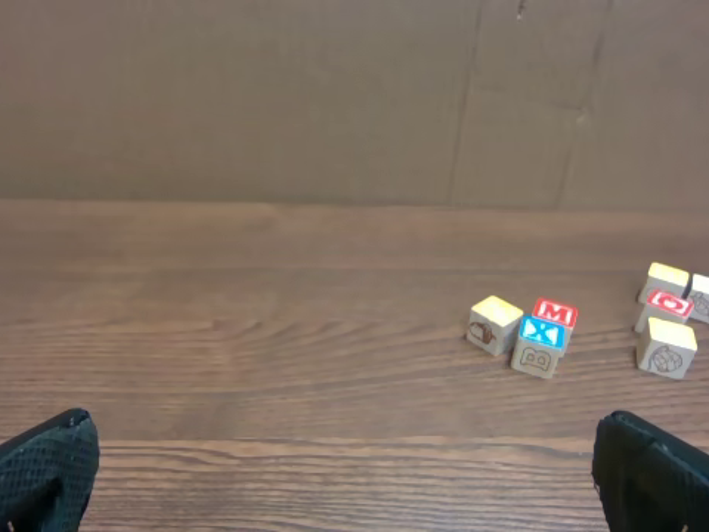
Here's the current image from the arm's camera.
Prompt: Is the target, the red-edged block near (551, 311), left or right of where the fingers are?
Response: My answer: right.

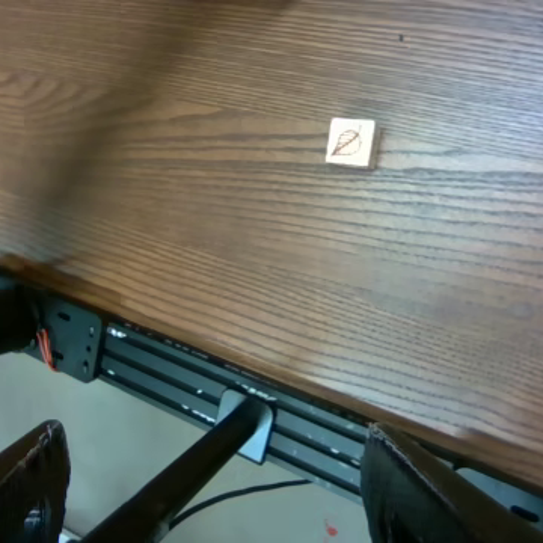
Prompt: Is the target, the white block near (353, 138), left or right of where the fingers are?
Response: My answer: right.

